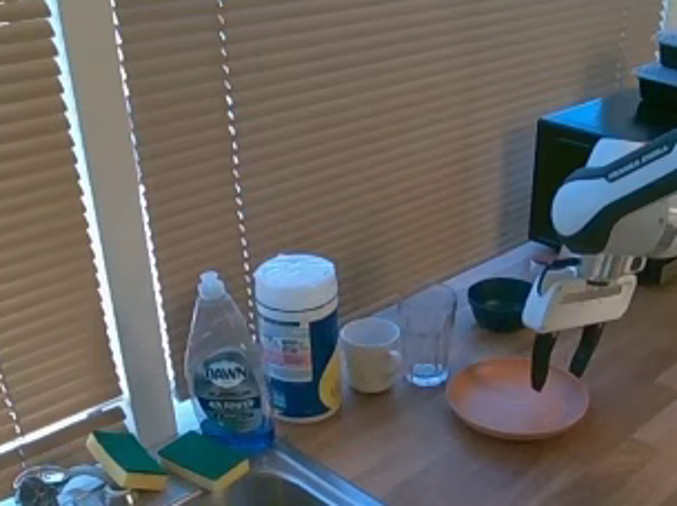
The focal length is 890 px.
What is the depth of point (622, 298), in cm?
124.3
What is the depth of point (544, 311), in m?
1.135
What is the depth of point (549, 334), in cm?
117.5
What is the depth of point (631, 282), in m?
1.233
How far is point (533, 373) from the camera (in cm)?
122.2
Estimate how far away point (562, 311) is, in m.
1.160
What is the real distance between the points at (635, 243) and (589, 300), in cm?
17.2
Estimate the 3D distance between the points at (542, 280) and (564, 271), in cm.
4.2
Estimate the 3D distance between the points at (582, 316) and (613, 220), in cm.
23.6
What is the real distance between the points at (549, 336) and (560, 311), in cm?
3.9
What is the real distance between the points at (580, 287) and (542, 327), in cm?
7.7
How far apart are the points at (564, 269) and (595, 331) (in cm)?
14.2
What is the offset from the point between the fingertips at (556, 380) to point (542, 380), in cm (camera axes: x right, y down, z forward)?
-2.7, -0.1, -4.4
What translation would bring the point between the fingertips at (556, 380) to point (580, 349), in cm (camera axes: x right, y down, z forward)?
3.7, -4.4, 0.9
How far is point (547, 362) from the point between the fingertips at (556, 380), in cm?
6.6
